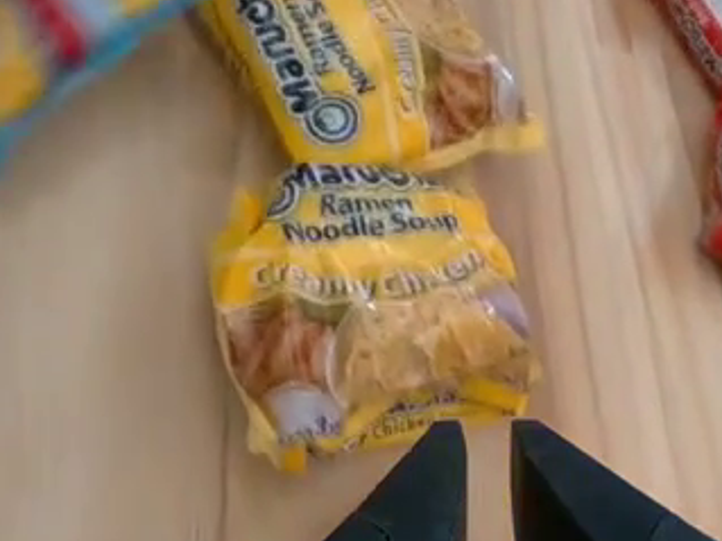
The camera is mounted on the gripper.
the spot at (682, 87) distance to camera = 43.8 cm
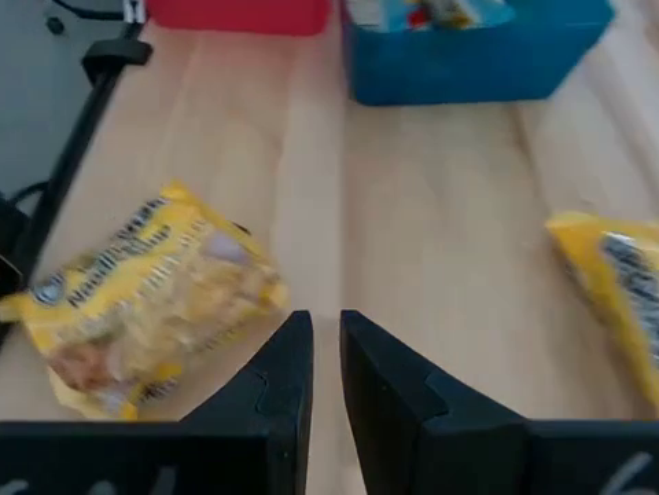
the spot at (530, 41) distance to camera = 33.1 cm
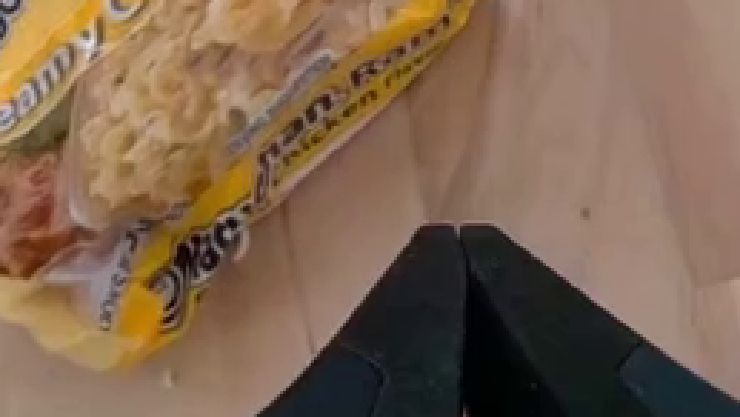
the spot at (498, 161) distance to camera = 18.8 cm
